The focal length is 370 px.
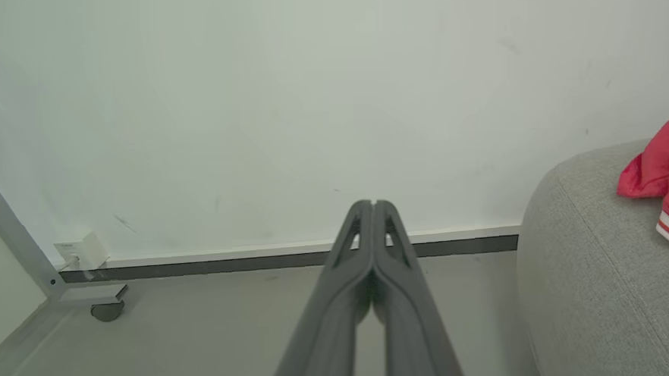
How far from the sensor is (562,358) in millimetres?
315

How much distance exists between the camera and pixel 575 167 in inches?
15.28

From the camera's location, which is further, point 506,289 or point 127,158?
point 127,158

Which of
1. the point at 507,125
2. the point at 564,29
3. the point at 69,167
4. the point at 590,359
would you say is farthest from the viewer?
the point at 69,167

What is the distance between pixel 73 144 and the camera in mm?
847

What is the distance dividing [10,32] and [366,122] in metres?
0.696

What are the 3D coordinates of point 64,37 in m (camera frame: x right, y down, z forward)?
(-0.498, -0.278, 0.725)

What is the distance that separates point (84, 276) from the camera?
99.6 centimetres

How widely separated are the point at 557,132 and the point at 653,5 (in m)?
0.228

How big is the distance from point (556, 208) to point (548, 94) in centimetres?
30.2

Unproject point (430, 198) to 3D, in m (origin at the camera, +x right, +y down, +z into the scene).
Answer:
(0.192, 0.022, 0.731)

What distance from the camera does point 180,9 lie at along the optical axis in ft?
2.138

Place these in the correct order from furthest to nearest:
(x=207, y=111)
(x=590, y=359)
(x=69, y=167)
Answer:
(x=69, y=167)
(x=207, y=111)
(x=590, y=359)

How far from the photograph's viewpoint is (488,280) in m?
0.702

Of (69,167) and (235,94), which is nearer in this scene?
(235,94)

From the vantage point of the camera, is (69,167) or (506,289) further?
(69,167)

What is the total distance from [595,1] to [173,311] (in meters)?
1.004

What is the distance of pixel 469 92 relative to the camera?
0.612 metres

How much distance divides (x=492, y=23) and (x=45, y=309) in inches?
42.93

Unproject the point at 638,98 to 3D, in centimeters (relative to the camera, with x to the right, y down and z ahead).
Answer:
(50.0, -15.0, 55.1)

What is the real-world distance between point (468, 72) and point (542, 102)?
0.139 metres

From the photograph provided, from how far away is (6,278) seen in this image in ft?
2.681

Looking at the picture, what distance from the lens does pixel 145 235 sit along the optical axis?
94.4cm
